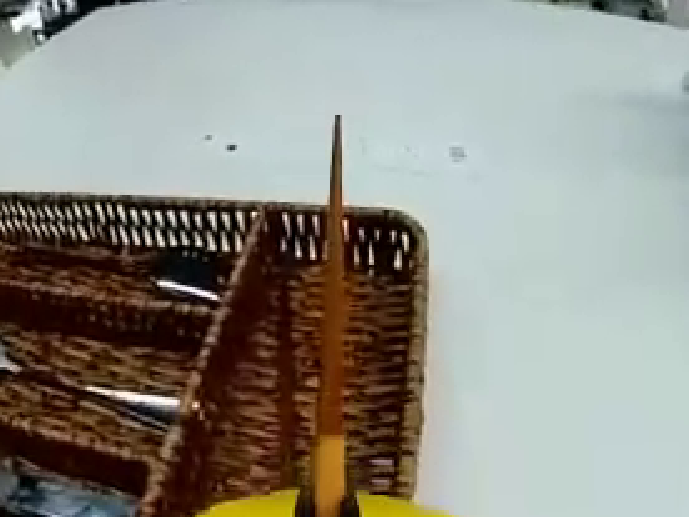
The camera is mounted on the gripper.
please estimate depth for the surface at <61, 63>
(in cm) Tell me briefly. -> I'd say 68.4 centimeters.
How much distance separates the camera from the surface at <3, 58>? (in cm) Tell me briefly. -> I'd say 323.4 centimeters.
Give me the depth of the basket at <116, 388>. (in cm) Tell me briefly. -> 26.4 centimeters.
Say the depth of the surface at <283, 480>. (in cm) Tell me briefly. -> I'd say 23.0 centimeters.
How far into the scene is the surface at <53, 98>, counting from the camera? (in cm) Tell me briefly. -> It's about 58.1 centimeters away.
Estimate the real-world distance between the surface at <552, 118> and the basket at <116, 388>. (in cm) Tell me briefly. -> My estimate is 47.9 centimeters.
